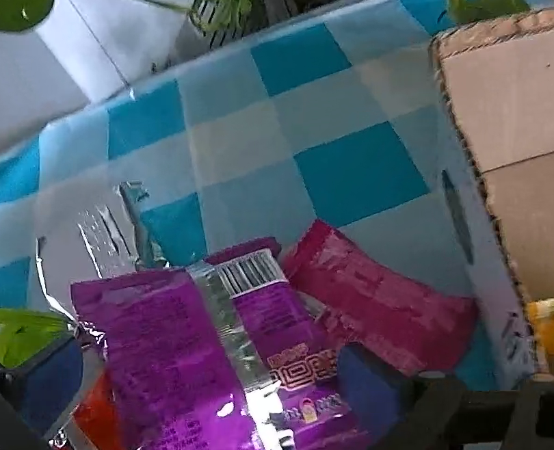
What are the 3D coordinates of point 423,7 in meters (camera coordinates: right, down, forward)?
(0.105, -0.147, 0.319)

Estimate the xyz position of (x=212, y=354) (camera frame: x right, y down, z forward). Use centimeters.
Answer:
(-2.1, 4.3, 16.5)

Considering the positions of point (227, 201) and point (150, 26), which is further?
point (150, 26)

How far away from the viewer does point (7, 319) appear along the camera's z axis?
24.6 cm

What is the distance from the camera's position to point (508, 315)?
14.7 centimetres

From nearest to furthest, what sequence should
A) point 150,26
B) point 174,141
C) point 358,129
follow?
point 358,129 → point 174,141 → point 150,26

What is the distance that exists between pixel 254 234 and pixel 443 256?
0.092 m

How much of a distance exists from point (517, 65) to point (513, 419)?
14.3 centimetres

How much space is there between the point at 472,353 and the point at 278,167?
14.0 centimetres

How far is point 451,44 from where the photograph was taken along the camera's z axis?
6.41 inches

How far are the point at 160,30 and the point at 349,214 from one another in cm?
27.4

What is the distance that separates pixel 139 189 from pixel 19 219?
0.093m

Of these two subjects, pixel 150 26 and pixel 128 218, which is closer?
pixel 128 218

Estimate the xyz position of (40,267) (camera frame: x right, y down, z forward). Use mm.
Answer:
(-120, 23, 240)

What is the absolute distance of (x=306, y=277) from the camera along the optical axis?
0.217 metres

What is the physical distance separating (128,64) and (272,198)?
200 mm

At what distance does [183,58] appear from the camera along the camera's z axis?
0.456m

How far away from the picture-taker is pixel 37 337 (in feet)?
0.776

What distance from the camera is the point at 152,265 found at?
231 mm

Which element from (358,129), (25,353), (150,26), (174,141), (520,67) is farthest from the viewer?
(150,26)

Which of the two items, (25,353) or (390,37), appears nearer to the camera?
(25,353)

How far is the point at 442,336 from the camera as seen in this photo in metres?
0.185

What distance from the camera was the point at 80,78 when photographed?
0.331m
